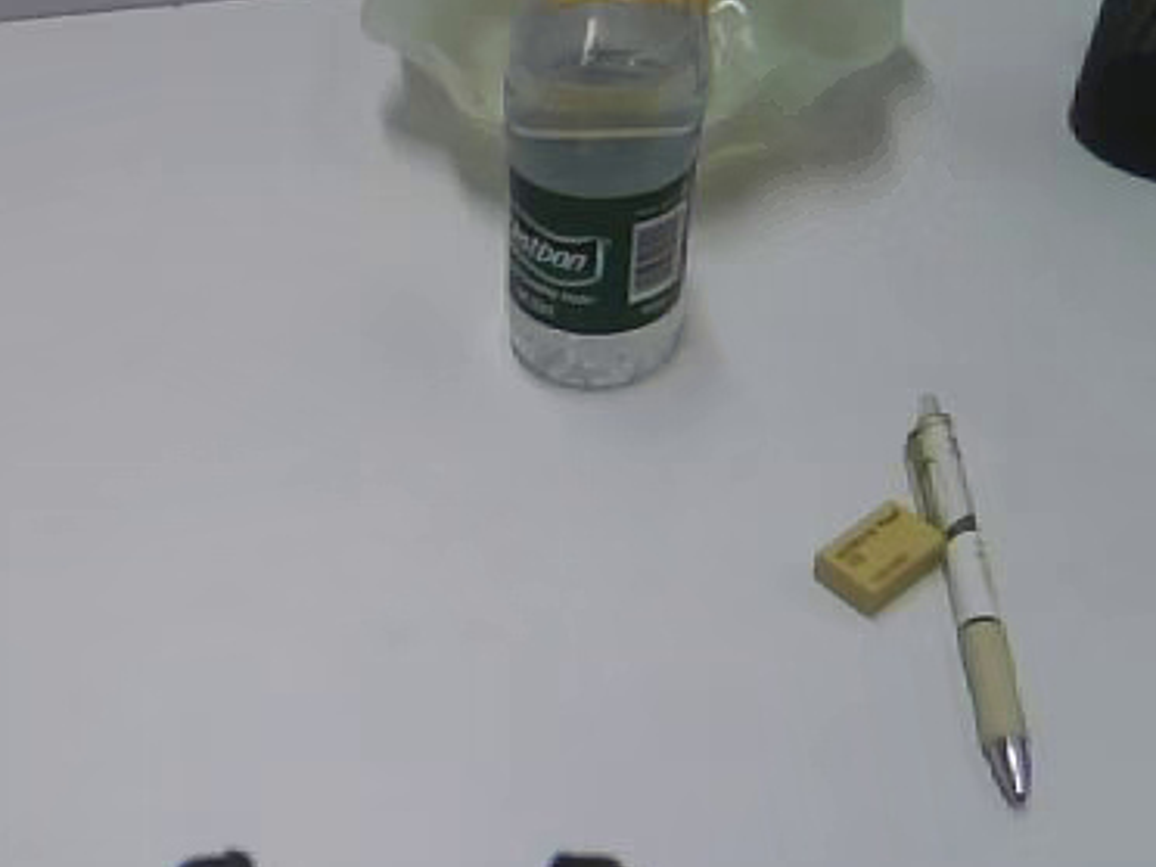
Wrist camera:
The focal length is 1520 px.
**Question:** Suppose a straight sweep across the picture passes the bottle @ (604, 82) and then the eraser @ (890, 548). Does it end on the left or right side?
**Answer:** Right

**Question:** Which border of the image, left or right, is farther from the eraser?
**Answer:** Left

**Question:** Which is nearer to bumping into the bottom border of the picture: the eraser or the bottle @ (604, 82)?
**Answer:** The eraser

